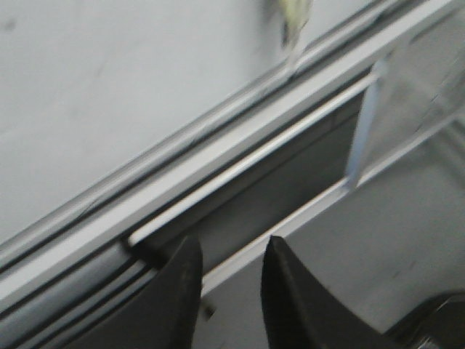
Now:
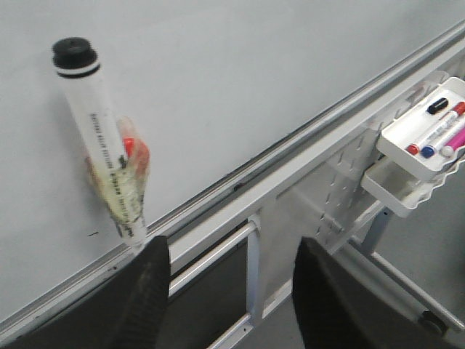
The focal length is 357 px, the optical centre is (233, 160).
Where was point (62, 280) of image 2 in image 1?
[226, 94]
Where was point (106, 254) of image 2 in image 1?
[258, 77]
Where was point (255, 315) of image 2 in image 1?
[353, 180]
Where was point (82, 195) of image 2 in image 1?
[253, 7]
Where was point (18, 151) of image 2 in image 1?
out of view
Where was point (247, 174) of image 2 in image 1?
[387, 9]
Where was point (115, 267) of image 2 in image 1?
[264, 90]
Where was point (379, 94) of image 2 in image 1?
out of view
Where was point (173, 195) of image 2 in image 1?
[319, 23]
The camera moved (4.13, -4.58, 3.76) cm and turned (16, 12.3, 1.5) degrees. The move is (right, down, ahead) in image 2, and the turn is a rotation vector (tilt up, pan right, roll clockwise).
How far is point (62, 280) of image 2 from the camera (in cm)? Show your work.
In image 1: (226, 94)
Lens distortion: small
With the camera's turn undone = (226, 94) rotated by (-16, -12.3, -1.5) degrees = (147, 196)
Shift in x = 147 - 62 = 85 px
Pixels from centre = 147 - 233 = -86 px
Depth = (focal length * move right - pixels from centre * move ahead) / shift = (357 * 4.13 - (-86) * 3.76) / 85 = (1474.41 - (-323.36)) / 85 = 1797.77 / 85 = 21.2 cm
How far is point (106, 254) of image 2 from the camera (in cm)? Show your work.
In image 1: (258, 77)
Lens distortion: small
With the camera's turn undone = (258, 77) rotated by (-16, -12.3, -1.5) degrees = (180, 179)
Shift in y = 179 - 254 = -75 px
Pixels from centre = 179 - 160 = 19 px
Depth = (focal length * move down - pixels from centre * move ahead) / shift = (357 * (-4.58) - 19 * 3.76) / (-75) = (-1635.06 - 71.44) / (-75) = -1706.5 / (-75) = 22.8 cm
